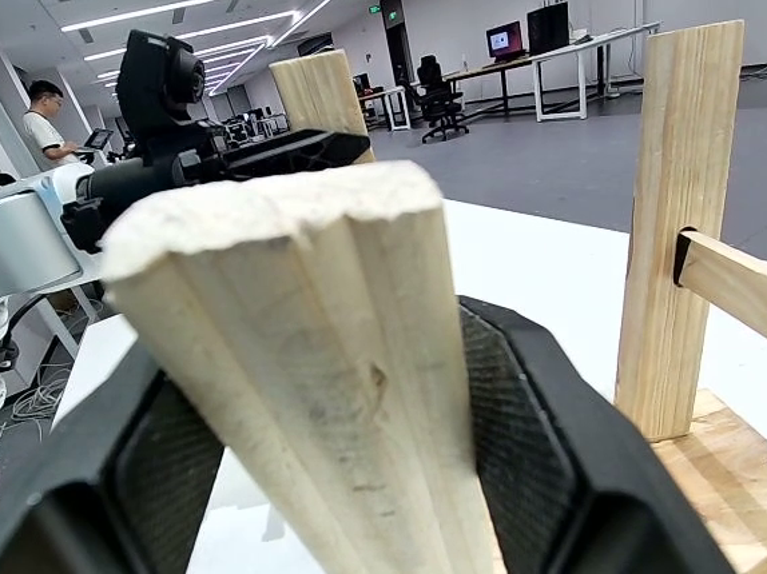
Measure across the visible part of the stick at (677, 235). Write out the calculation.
True size ≈ 21.5 cm
Opposite edges: (658, 439), (697, 28)
Size in pixels = sqrt((697 - 658)^2 + (439 - 28)^2) = 413 px
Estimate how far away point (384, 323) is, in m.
0.061
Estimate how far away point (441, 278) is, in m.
0.060
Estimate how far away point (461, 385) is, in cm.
6.9
